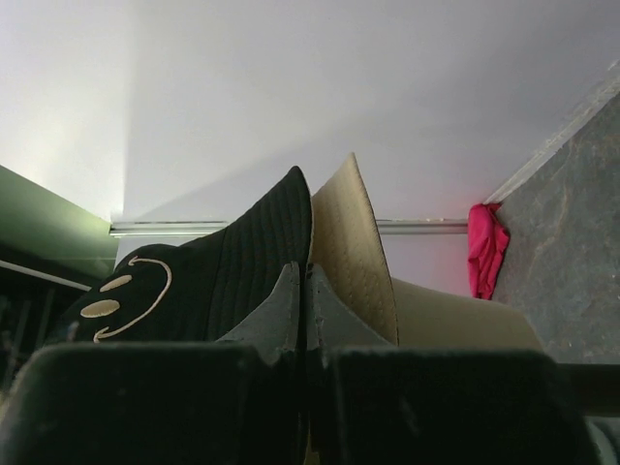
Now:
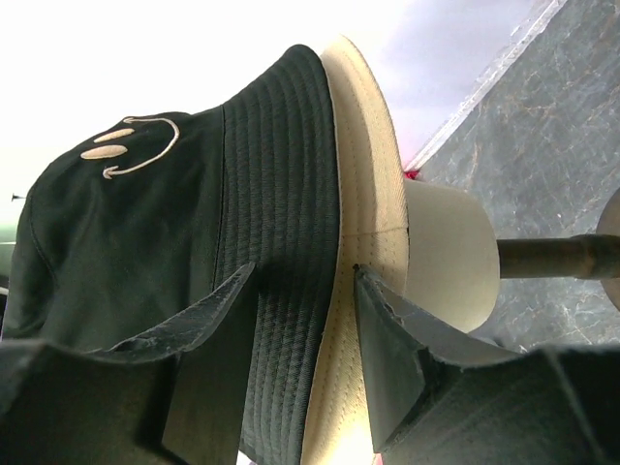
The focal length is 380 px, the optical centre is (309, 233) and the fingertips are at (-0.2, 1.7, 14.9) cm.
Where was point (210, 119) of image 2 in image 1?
[206, 259]
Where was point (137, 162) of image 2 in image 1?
[126, 320]
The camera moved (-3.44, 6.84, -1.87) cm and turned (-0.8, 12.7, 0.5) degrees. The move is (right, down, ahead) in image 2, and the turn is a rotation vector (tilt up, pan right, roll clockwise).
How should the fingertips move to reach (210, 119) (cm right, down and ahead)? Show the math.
Match in image 1: (206, 259)
Lens distortion: small
Corrected for the turn = (206, 259) rotated by (0.8, -12.7, -0.5) degrees = (108, 257)
Shift in y = 257 − 119 = 138 px
Pixels from centre = 257 − 233 = 24 px
Depth = (focal length × move down − pixels from centre × move ahead) / shift = (380 × 6.84 − 24 × (-1.87)) / 138 = (2599.2 − (-44.88)) / 138 = 2644.08 / 138 = 19.2 cm
Right of the camera = (x − centre x) × depth / focal length = (210 − 309) × 19.2 / 380 = -5.0 cm
Down from the camera = (y − centre y) × depth / focal length = (119 − 233) × 19.2 / 380 = -5.8 cm
From the fingertips = (right, down, depth) − fingertips = (-5.0, -5.8, 19.2) − (-0.2, 1.7, 14.9) = (-4.8, -7.5, 4.3) cm
Would closing now pinch that exact spot? no
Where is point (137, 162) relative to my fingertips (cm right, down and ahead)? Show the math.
Match in image 1: (126, 320)
Lens distortion: small
Corrected for the turn = (126, 320) rotated by (0.8, -12.7, -0.5) degrees = (10, 329)
Shift in y = 329 − 162 = 167 px
Pixels from centre = 329 − 233 = 96 px
Depth = (focal length × move down − pixels from centre × move ahead) / shift = (380 × 6.84 − 96 × (-1.87)) / 167 = (2599.2 − (-179.52)) / 167 = 2778.72 / 167 = 16.6 cm
Right of the camera = (x − centre x) × depth / focal length = (137 − 309) × 16.6 / 380 = -7.5 cm
Down from the camera = (y − centre y) × depth / focal length = (162 − 233) × 16.6 / 380 = -3.1 cm
From the fingertips = (right, down, depth) − fingertips = (-7.5, -3.1, 16.6) − (-0.2, 1.7, 14.9) = (-7.3, -4.8, 1.7) cm
Would closing now pinch that exact spot? no
